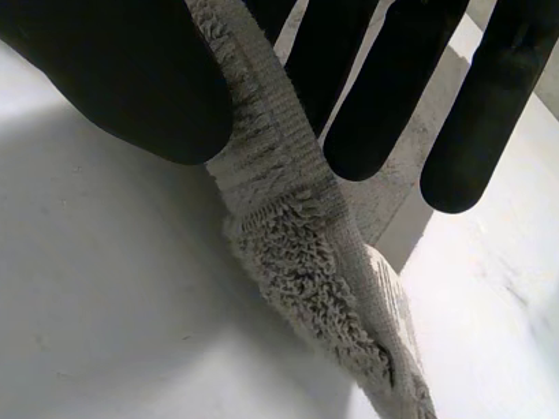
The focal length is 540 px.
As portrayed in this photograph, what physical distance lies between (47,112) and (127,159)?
27mm

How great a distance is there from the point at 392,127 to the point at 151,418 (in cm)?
9.2

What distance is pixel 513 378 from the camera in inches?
9.34

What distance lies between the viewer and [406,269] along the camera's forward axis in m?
0.232

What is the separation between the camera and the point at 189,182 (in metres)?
0.180

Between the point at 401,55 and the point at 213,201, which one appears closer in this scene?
the point at 401,55

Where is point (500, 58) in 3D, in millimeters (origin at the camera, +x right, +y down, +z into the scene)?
(49, -33, 117)

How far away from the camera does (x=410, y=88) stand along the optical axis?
0.430 ft

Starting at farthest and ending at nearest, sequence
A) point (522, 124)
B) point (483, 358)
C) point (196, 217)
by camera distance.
point (522, 124) > point (483, 358) > point (196, 217)

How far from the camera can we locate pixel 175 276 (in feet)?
0.515

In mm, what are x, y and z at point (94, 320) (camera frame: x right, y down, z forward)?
(-46, 28, 136)

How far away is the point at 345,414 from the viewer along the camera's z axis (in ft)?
0.552

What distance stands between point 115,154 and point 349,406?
4.24 inches

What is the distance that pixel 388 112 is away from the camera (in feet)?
0.432

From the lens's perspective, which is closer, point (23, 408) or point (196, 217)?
point (23, 408)

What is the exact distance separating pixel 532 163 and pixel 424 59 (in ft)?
1.140

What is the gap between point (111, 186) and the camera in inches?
6.31

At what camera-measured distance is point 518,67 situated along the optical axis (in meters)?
0.116

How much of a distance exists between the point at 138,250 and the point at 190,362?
35 mm

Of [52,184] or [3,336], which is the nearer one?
[3,336]

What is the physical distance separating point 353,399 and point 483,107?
10.3 centimetres

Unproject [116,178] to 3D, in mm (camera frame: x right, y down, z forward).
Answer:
(-49, -10, 163)

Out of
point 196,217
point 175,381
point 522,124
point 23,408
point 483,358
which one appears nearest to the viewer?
point 23,408
